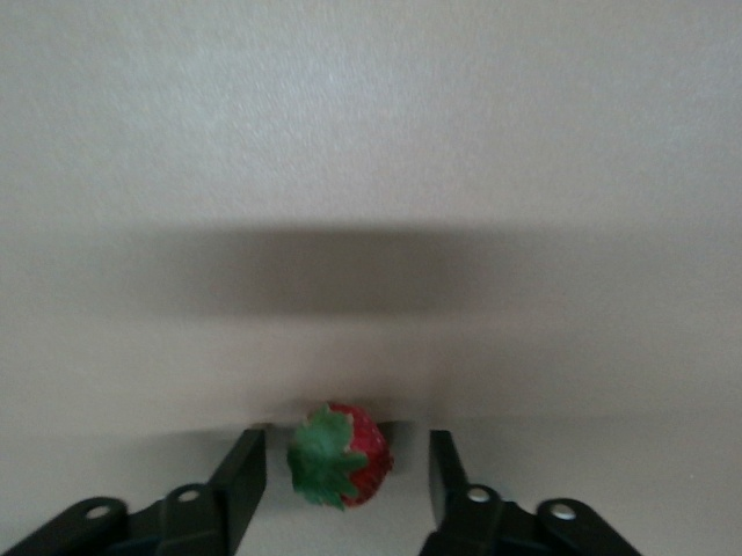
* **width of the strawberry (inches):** 1.2
